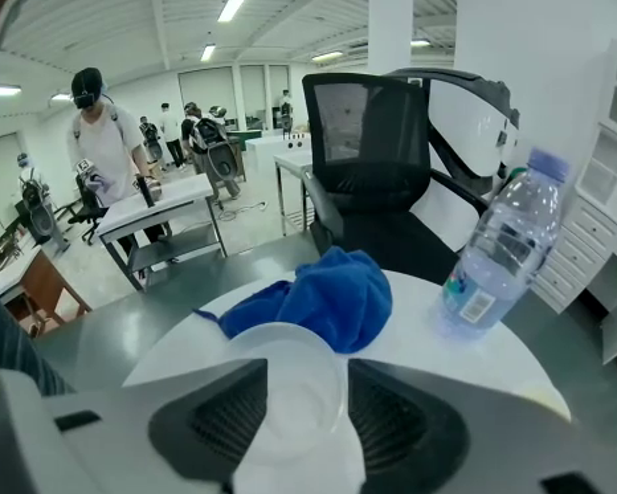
> Give me the range from the camera to the spot at (166, 227).
[1] 582 mm
[2] 1110 mm
[3] 305 mm
[2]
> distance camera the spot at (434, 342)
[1] 102 mm
[2] 178 mm
[2]
> How far is the spot at (356, 265) from me, looking through this camera?
[1] 314 mm
[2] 214 mm
[3] 146 mm
[4] 460 mm
[2]
> Which has the larger distance to the camera, the spot at (425, 314) or the spot at (403, 216)?
[1] the spot at (403, 216)
[2] the spot at (425, 314)
[1]
> Does the camera see the spot at (441, 311) at a greater distance than the spot at (273, 250)?
[1] No
[2] Yes
[1]
